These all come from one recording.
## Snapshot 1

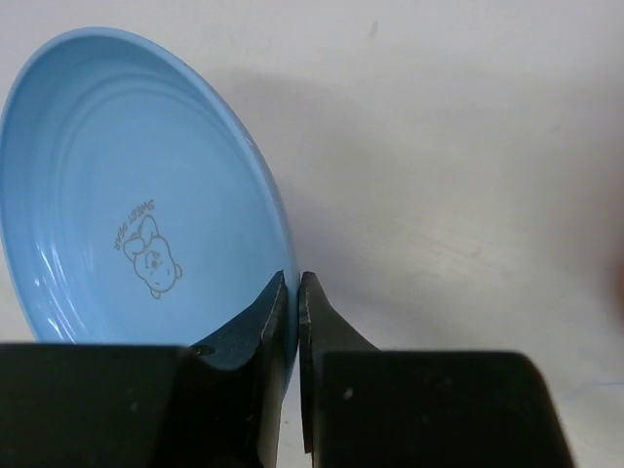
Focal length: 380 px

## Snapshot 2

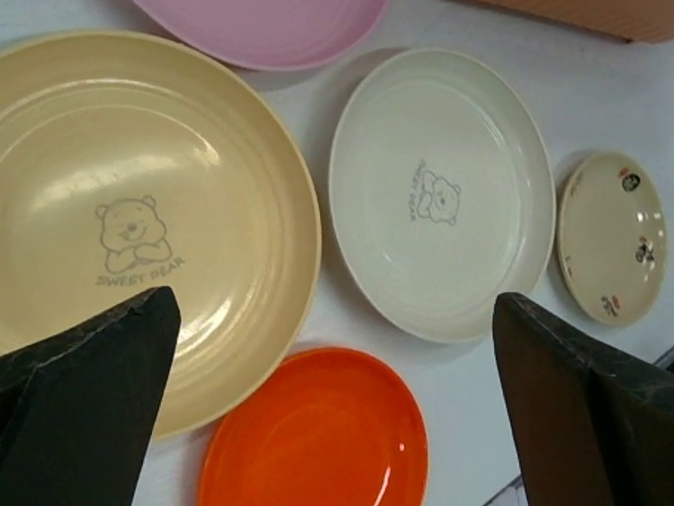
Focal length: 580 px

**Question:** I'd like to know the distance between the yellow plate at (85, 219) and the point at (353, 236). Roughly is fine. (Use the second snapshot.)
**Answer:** ~6 inches

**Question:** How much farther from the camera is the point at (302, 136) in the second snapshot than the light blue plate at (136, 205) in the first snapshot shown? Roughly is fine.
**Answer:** 7 inches

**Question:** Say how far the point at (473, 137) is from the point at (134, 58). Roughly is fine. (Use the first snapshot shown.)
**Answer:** ~9 inches

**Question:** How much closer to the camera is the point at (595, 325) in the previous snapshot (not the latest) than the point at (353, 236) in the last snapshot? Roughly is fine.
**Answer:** 5 inches

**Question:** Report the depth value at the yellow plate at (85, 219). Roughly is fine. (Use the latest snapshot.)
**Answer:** ~11 inches

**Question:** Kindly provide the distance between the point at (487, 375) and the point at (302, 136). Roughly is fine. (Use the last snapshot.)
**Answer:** ~9 inches

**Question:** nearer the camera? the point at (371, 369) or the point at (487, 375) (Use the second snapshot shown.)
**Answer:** the point at (371, 369)

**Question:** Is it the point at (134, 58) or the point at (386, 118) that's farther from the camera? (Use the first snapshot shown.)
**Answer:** the point at (386, 118)

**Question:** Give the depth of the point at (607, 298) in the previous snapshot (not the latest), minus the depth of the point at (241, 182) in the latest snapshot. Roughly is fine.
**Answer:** -4 inches

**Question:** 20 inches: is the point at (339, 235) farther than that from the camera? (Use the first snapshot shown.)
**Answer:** no

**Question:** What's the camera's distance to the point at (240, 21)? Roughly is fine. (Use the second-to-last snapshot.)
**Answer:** ~13 inches

